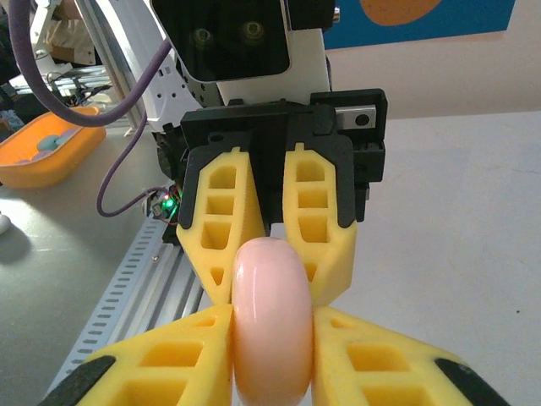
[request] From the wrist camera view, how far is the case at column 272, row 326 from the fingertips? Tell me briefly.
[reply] About 0.7 inches from the case at column 272, row 326.
